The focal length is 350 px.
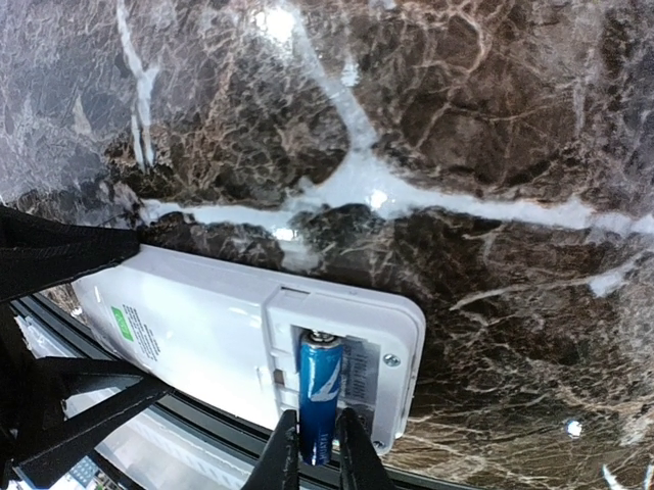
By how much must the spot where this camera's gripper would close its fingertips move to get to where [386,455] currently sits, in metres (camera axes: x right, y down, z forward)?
(0.026, 0.029, 0.023)

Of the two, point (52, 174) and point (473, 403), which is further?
point (52, 174)

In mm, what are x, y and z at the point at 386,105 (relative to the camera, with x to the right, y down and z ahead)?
(13, -27, 63)

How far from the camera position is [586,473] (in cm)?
8.3

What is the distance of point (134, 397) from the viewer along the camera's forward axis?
0.12 metres

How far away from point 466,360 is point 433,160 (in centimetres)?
5.2

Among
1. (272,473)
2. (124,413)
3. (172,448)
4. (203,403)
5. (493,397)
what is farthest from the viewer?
(172,448)

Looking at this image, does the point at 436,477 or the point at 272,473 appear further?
the point at 436,477

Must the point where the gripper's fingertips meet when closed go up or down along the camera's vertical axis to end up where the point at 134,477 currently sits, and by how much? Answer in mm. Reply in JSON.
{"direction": "down", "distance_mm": 357}

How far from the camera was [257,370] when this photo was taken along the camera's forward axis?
0.09 meters

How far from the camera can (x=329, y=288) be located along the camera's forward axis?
8.3cm

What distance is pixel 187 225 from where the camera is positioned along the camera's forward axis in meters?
0.10

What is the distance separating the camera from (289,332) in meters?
0.08

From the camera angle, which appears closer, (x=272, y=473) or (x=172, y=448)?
(x=272, y=473)

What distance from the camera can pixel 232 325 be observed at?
8.5 cm

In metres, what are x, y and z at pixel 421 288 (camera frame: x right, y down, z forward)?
(0.024, 0.010, 0.078)

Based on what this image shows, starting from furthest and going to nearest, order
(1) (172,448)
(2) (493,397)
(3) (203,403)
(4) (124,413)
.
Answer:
(1) (172,448) > (3) (203,403) > (4) (124,413) > (2) (493,397)

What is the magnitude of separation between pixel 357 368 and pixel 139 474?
529 millimetres

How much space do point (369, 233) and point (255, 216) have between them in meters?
0.03

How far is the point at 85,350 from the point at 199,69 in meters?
0.23

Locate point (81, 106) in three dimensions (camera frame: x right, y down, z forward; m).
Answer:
(-0.083, -0.049, 0.097)

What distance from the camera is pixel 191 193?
0.09 metres

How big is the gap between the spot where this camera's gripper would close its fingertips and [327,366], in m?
0.03

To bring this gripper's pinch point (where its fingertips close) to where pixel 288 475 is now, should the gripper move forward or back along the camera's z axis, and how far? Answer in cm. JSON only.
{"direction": "back", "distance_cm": 3.2}

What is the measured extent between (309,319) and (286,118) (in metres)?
0.04

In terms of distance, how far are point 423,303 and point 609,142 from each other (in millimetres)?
54

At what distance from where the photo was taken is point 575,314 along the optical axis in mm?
64
